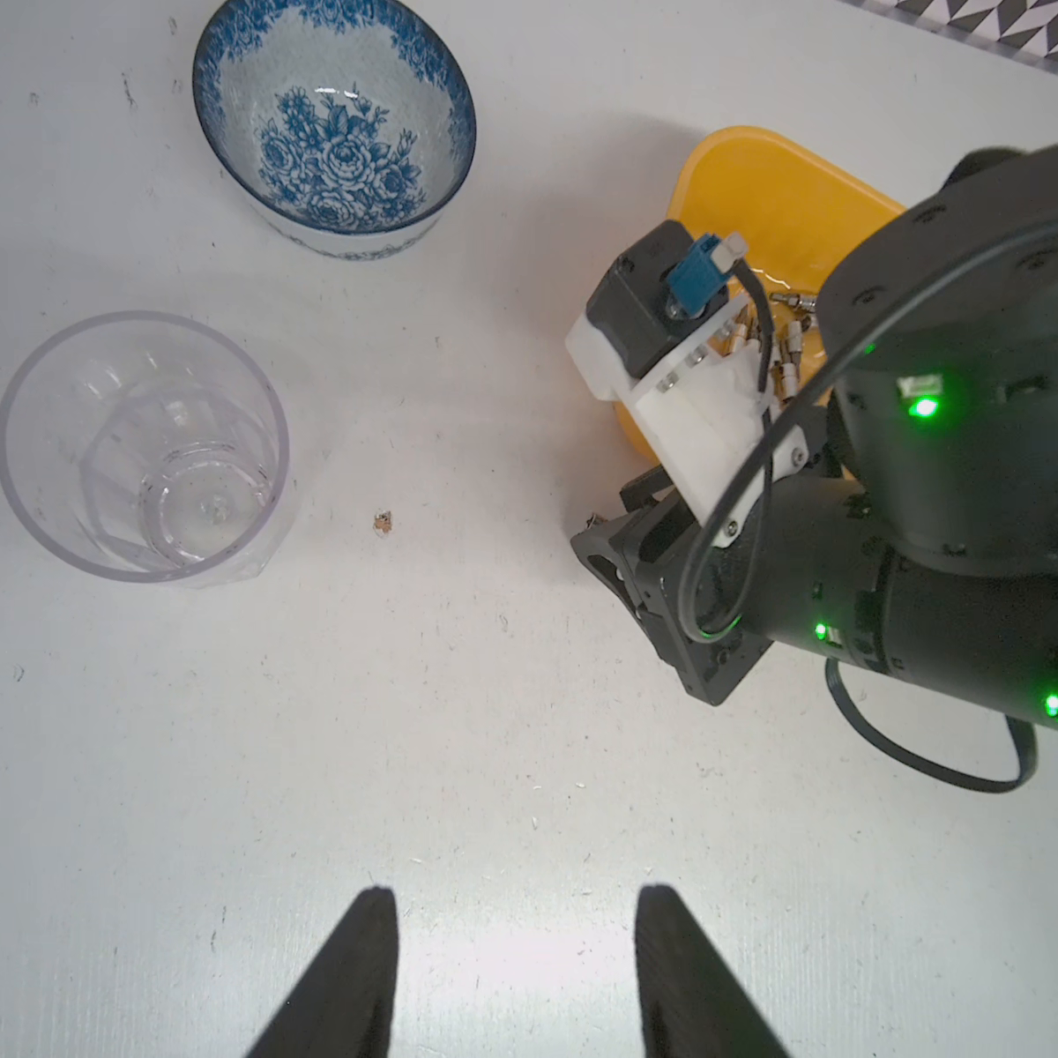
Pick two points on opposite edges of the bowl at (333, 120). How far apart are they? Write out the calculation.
Real size ≈ 12.1 cm
Opposite edges: (198, 117), (475, 117)
Apparent size = 475 - 198 = 277 px
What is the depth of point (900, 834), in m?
0.345
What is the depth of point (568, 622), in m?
0.312
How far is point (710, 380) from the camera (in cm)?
18.8
